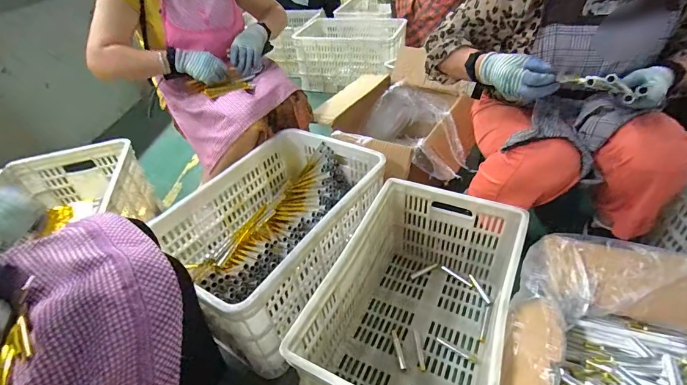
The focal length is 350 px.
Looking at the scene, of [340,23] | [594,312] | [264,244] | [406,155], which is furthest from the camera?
[340,23]

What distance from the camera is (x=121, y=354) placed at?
42.5 centimetres

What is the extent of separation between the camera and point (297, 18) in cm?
193.8

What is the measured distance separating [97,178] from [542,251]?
120.7 cm

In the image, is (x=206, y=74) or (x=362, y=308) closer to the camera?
(x=362, y=308)

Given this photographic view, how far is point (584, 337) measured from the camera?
543mm

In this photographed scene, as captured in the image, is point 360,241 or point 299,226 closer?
point 360,241

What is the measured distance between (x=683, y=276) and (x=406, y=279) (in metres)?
0.53

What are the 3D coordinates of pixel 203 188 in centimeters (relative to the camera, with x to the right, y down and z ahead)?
(-34.0, -0.9, 84.8)

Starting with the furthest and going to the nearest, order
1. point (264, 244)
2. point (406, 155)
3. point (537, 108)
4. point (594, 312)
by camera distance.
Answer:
point (406, 155) → point (264, 244) → point (537, 108) → point (594, 312)

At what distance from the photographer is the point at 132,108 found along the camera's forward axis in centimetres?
168.1

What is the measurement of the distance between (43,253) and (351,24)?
5.294ft

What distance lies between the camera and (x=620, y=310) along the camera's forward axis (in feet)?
1.69

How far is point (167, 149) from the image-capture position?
1524mm

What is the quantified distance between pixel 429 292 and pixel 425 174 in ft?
0.99

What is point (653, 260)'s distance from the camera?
0.54m

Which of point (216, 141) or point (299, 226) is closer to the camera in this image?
point (299, 226)

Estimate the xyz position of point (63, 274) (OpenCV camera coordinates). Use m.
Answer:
(-0.392, 0.115, 0.492)

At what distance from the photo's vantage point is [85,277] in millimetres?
473

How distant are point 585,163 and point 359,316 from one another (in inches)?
22.67

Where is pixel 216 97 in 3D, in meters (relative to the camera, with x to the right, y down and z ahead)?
(-0.353, -0.266, 0.968)

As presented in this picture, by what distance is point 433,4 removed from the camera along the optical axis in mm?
1553

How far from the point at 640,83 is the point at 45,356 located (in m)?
0.97
